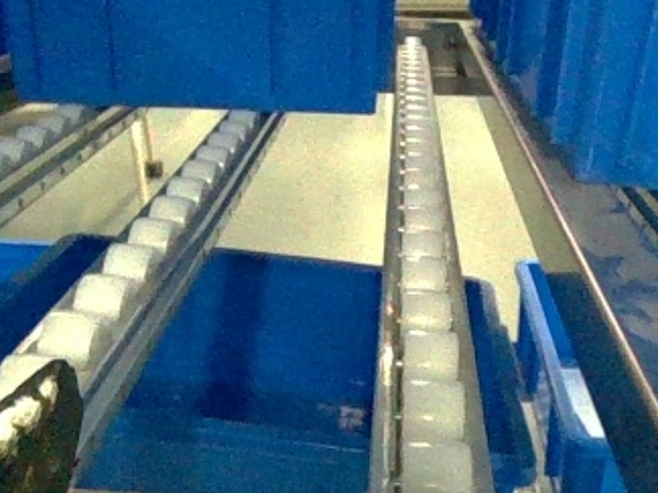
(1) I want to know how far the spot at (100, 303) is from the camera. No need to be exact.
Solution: About 39 cm.
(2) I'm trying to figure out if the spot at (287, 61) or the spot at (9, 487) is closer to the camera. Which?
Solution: The spot at (9, 487).
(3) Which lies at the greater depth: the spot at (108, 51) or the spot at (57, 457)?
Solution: The spot at (108, 51).
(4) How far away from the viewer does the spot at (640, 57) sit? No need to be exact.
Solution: About 41 cm.
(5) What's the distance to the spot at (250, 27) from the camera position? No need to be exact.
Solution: About 67 cm.
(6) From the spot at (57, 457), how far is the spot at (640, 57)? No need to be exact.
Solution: About 39 cm.
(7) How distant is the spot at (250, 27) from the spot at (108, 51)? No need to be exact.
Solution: About 12 cm.
